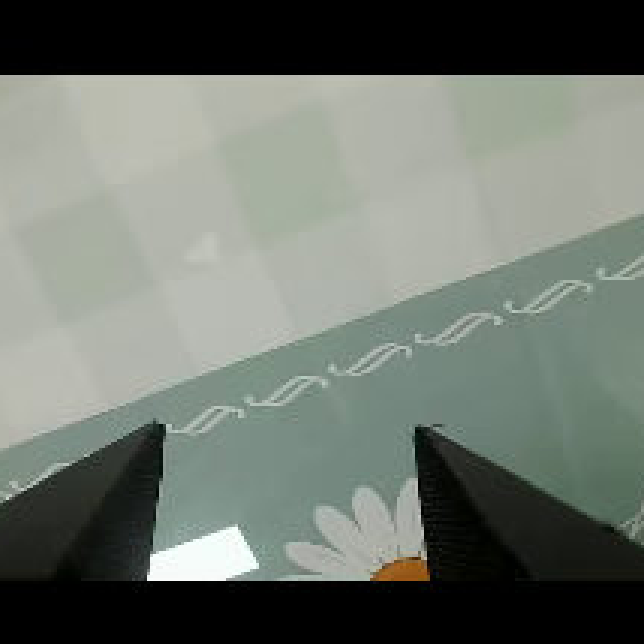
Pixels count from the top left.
Question: From the camera, how far is the spot at pixel (13, 407)?
(A) 27.9 centimetres
(B) 15.0 centimetres
(C) 8.0 centimetres
(D) 51.9 centimetres
Answer: (A) 27.9 centimetres

Question: Work out how far the spot at pixel (115, 173) is from the camera's viewpoint.
(A) 46.7 centimetres
(B) 24.8 centimetres
(C) 13.1 centimetres
Answer: (B) 24.8 centimetres

Question: Check: the spot at pixel (594, 317) nearer than 10 centimetres to camera?
(A) Yes
(B) No
Answer: (B) No

Question: What distance is the spot at pixel (182, 347) from the camera at?
(A) 49.2 centimetres
(B) 27.2 centimetres
(C) 15.1 centimetres
Answer: (B) 27.2 centimetres

Question: What's the distance to the spot at pixel (157, 395) from the camera position?
(A) 13.6 centimetres
(B) 27.9 centimetres
Answer: (B) 27.9 centimetres

Question: depth from camera for the spot at pixel (356, 513)
(A) 30.1 centimetres
(B) 20.3 centimetres
Answer: (A) 30.1 centimetres

Question: The spot at pixel (618, 452) — depth?
(A) 13.2 centimetres
(B) 19.8 centimetres
(C) 29.5 centimetres
Answer: (C) 29.5 centimetres

